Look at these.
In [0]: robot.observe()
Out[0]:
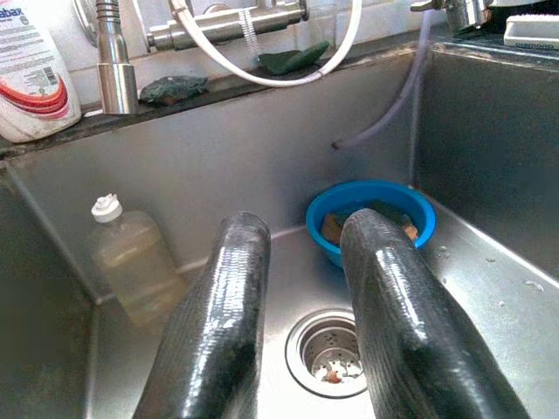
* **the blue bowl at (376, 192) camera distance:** 0.502 m
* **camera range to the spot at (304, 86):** 0.426 m
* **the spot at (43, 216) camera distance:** 0.379 m
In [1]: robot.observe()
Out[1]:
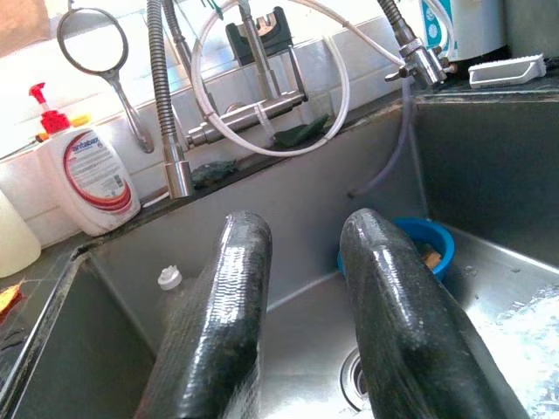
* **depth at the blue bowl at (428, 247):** 0.518 m
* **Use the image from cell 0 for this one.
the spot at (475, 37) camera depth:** 0.423 m
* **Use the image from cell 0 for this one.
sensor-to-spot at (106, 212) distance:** 0.349 m
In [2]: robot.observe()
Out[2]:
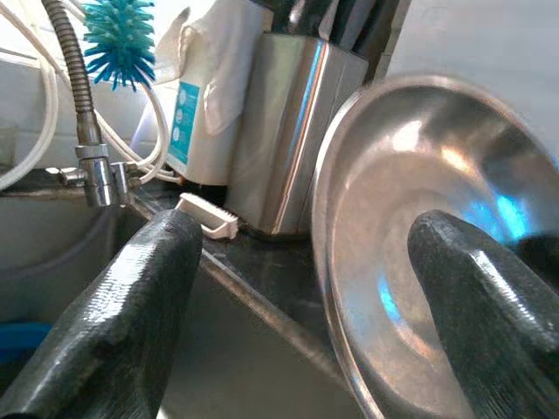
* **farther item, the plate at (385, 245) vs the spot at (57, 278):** The spot at (57, 278)
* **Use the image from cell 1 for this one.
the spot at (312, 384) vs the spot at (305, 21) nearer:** The spot at (312, 384)
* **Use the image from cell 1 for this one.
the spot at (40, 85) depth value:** 0.396 m
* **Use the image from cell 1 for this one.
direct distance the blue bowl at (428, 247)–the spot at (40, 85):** 0.549 m
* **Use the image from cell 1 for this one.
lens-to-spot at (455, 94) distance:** 0.465 m
